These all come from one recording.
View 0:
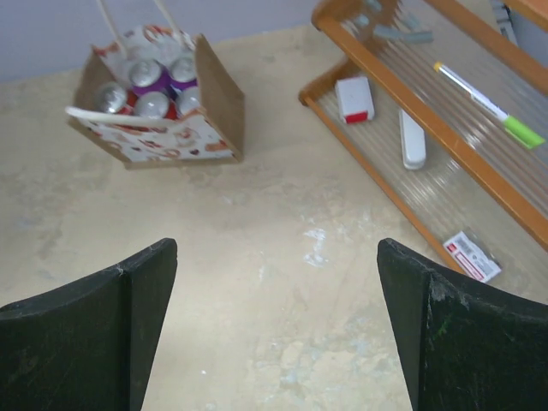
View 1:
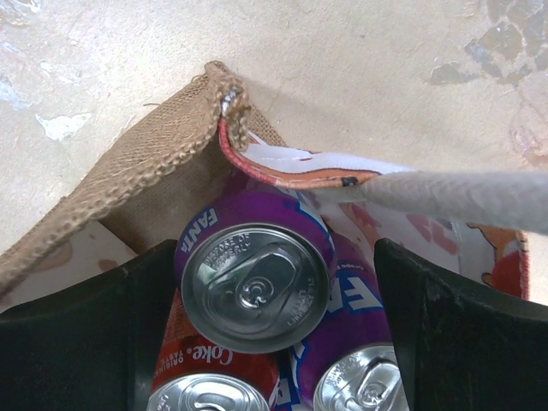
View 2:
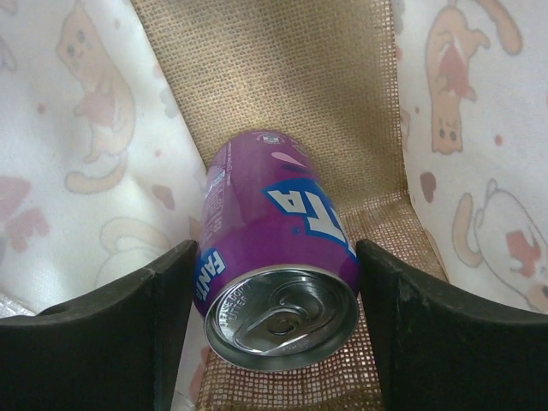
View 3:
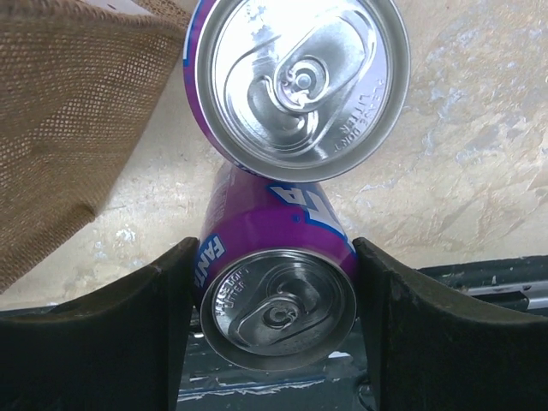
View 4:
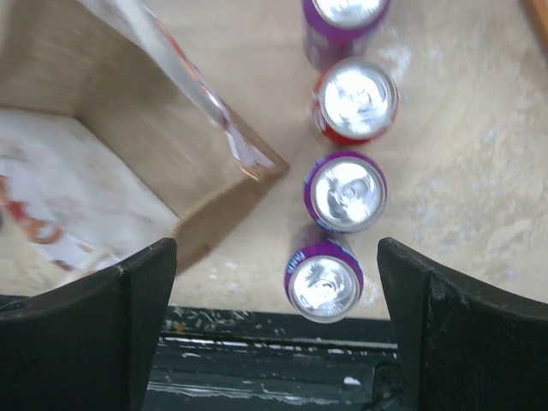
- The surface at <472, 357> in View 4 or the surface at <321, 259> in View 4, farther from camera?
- The surface at <321, 259> in View 4 is the more distant one.
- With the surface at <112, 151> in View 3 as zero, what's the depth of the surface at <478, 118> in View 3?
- 2.8 centimeters, approximately.
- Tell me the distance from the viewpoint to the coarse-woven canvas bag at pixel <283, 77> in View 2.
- The depth is 18.0 centimeters.
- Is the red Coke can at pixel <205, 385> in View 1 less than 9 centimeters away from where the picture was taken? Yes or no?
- No.
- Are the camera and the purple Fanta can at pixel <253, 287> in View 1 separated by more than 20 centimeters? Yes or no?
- No.
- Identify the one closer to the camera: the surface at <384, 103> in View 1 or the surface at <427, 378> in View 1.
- The surface at <427, 378> in View 1 is nearer the lens.
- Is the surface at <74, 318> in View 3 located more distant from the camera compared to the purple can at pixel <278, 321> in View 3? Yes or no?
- No.
